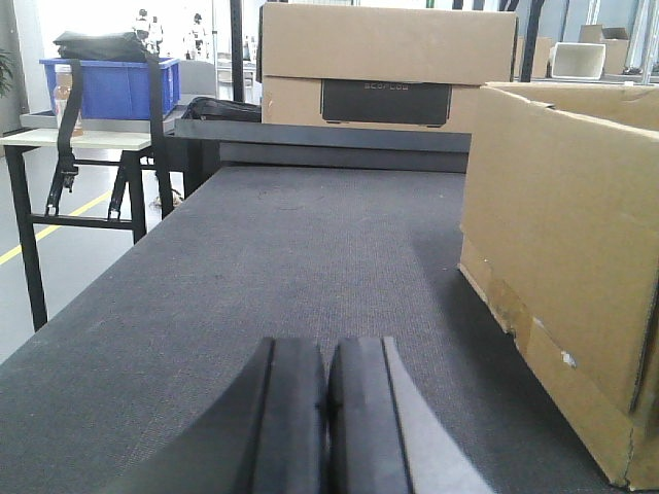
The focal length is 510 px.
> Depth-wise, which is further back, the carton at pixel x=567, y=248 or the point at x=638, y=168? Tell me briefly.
The carton at pixel x=567, y=248.
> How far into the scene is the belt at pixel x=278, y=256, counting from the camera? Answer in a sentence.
The depth is 22.7 inches.
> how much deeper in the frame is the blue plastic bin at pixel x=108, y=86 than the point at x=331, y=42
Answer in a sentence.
I'd say 20.1 inches.
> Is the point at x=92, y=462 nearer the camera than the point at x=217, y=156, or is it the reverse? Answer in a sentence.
The closer one is the point at x=92, y=462.
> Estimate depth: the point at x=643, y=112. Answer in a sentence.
Its depth is about 20.5 inches.
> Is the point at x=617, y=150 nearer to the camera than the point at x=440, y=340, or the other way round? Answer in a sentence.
The point at x=617, y=150 is nearer the lens.
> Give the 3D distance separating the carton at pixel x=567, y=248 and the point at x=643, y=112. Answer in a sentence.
My estimate is 11.5 inches.
